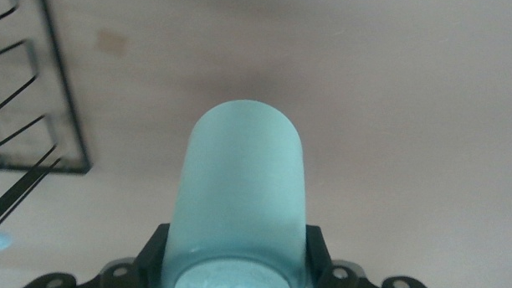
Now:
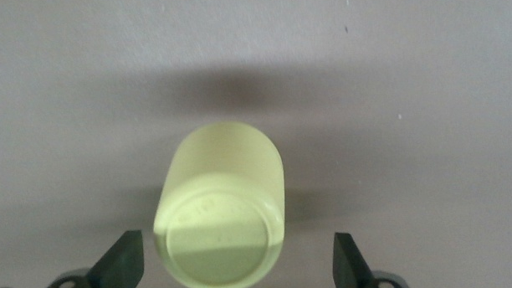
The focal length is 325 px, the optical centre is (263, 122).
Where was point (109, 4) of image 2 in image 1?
out of view
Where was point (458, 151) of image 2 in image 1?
out of view
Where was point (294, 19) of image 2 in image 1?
out of view
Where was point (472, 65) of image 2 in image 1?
out of view
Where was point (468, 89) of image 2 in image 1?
out of view
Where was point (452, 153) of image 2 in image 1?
out of view
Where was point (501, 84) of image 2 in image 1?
out of view
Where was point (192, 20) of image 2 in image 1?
out of view
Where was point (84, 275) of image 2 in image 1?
on the gripper
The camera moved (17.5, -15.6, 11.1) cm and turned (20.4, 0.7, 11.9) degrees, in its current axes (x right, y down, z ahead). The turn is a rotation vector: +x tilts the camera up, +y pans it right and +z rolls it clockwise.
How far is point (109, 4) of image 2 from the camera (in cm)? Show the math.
Same point in image 1: out of view, so can't triangulate
Depth ~ 19.6 cm
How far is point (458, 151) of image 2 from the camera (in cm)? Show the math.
Same point in image 1: out of view, so can't triangulate
Depth ~ 22.7 cm
